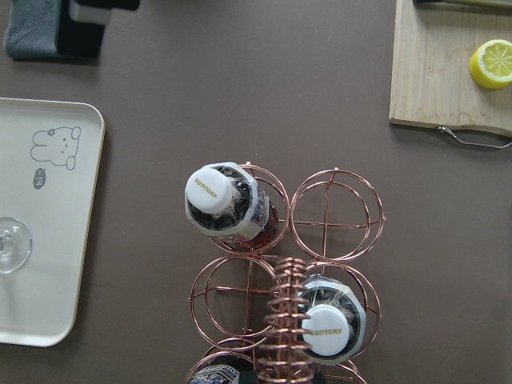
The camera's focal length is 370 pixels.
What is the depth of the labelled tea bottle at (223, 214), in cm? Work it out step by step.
True size ~ 5.8 cm
Endpoints: (204, 234), (257, 181)
Apparent size = sqrt((257 - 204)**2 + (234 - 181)**2) = 75 px
Depth = focal length * true size / apparent size = 370 * 5.8 / 75 = 28.6 cm
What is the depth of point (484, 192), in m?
0.475
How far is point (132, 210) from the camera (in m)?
0.477
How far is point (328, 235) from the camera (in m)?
0.468
